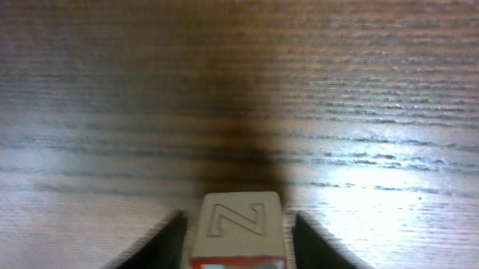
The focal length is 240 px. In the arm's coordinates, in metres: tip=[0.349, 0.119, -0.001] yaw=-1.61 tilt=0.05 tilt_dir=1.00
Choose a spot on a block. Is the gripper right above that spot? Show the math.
Block: at (238, 243)
Going straight down, the gripper lands at: (237, 208)
Error right in the picture: about 0.002 m
Error up in the picture: about 0.008 m, after correcting for the viewing angle (in raw pixels, the point is below the landing spot)
Picture right, in the arm's axes = (cos(yaw), sin(yaw)) = (cos(-1.61), sin(-1.61)) = (-0.039, -0.999)
Picture up, in the arm's axes = (-sin(yaw), cos(yaw)) = (0.999, -0.039)
Move = error right * picture right + error up * picture up = 0.002 * (-0.039, -0.999) + 0.008 * (0.999, -0.039) = (0.008, -0.002) m
New position = tip + move = (0.349, 0.119) + (0.008, -0.002) = (0.357, 0.117) m
Length of the move = sqrt(0.008^2 + (-0.002)^2) = 0.008 m
Lined up (within 0.02 m)? 0.008 < 0.02, so yes
